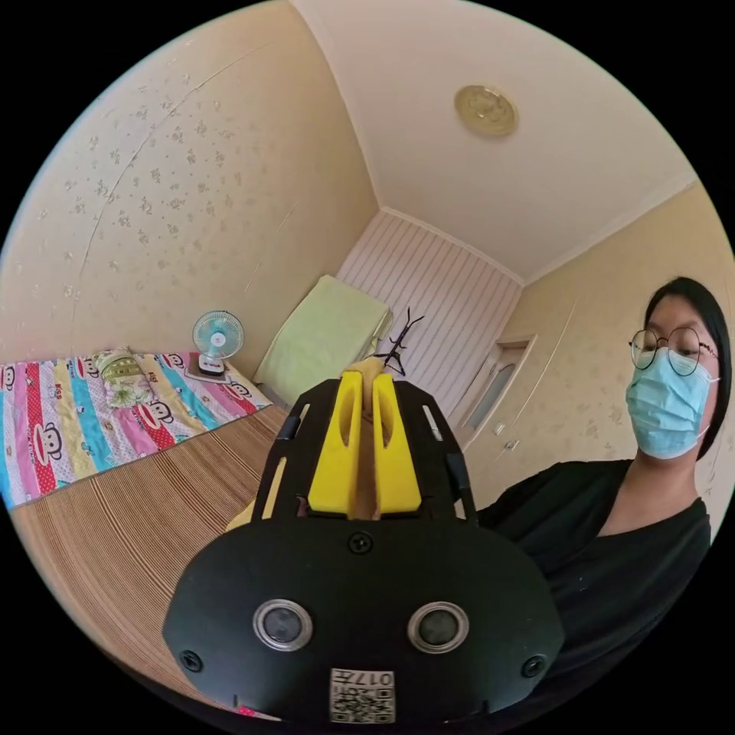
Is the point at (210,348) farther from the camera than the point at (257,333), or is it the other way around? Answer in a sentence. Between the point at (210,348) and the point at (257,333), the object deeper in the scene is the point at (257,333).
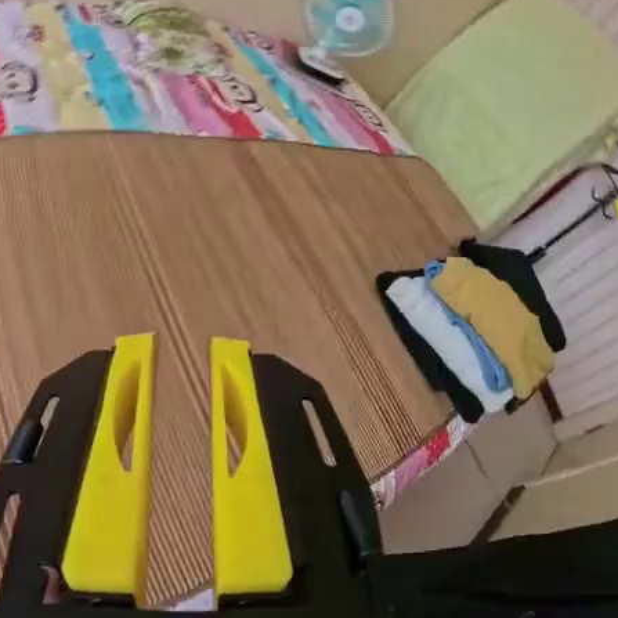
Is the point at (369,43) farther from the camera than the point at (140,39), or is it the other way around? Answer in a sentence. Between the point at (369,43) and the point at (140,39), the object deeper in the scene is the point at (369,43).
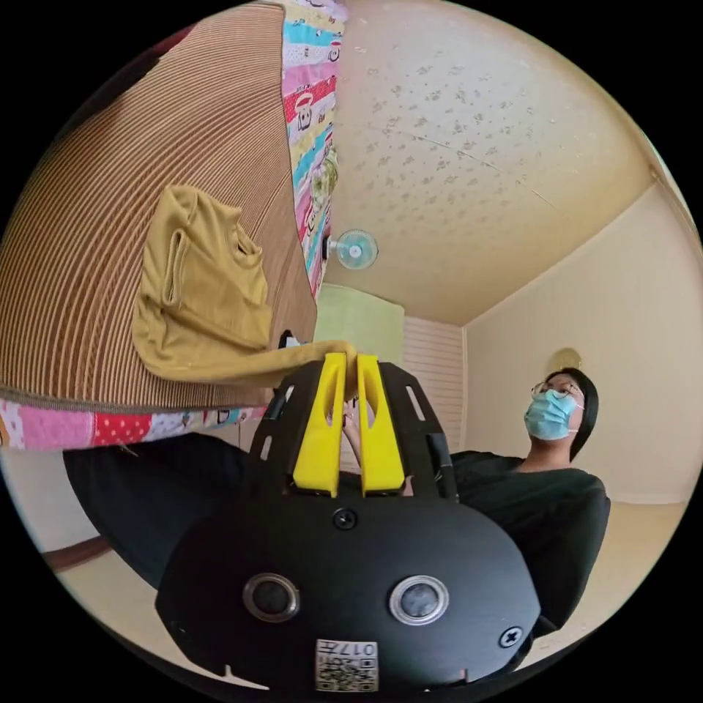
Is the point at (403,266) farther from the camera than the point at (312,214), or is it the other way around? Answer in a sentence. Between the point at (403,266) and the point at (312,214), the object deeper in the scene is the point at (403,266).
